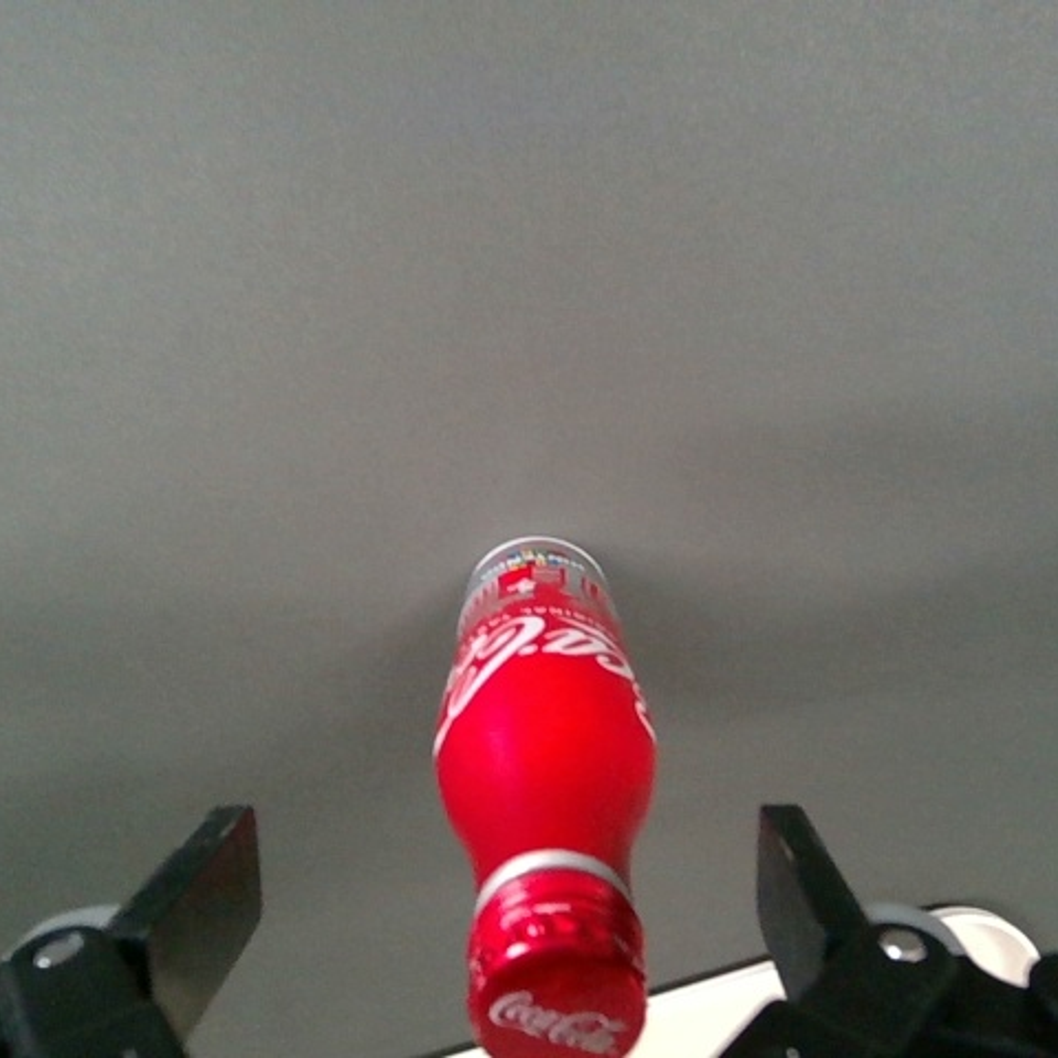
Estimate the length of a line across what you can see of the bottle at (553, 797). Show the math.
Physical span ≈ 4.3 cm
Edges: (444, 797), (649, 797)
Span in the image = 649 − 444 = 205 px
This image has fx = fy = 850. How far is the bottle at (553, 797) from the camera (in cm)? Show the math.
Distance = focal length × physical span / span in the image = 850 × 4.3 / 205 = 17.8 cm
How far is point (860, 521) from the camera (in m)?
0.296
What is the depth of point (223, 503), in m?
0.280
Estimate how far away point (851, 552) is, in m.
0.299
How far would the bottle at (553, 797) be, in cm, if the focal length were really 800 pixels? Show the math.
Distance = focal length × physical span / span in the image = 800 × 4.3 / 205 = 16.8 cm
